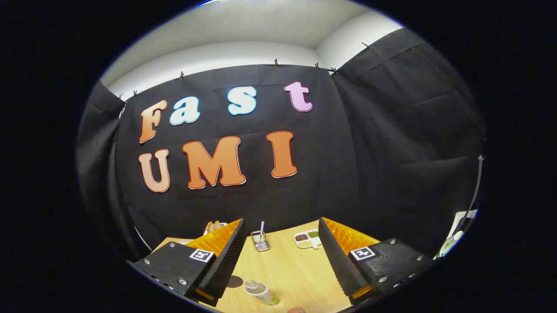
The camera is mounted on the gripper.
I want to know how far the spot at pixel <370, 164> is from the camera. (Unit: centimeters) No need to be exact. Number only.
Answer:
81
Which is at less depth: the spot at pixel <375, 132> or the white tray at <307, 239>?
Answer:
white tray at <307, 239>
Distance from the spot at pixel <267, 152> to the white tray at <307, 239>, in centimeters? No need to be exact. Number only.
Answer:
56
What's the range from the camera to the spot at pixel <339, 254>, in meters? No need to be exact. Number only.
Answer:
0.08
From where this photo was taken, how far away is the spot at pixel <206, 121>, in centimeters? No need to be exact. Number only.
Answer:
72
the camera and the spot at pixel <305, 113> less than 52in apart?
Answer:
Yes
